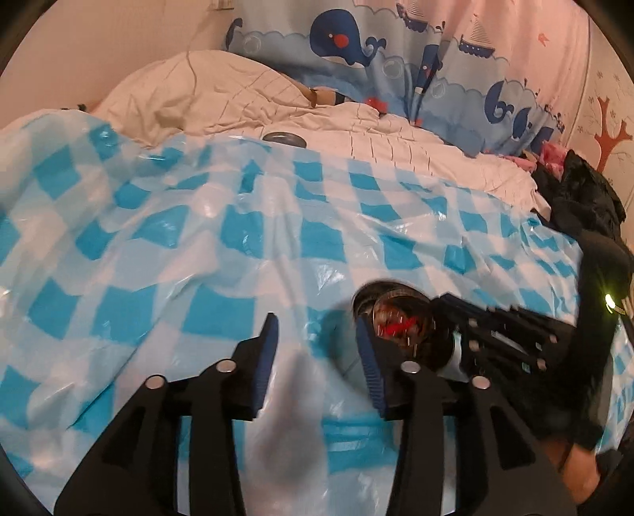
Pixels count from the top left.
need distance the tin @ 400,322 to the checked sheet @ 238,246 0.174 metres.
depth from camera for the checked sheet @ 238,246 0.246 metres.
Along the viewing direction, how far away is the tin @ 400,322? 0.196 metres.
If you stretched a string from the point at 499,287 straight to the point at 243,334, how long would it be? 0.324 metres.
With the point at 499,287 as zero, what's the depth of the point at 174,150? 0.088 metres.
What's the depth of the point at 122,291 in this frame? 0.157 metres.
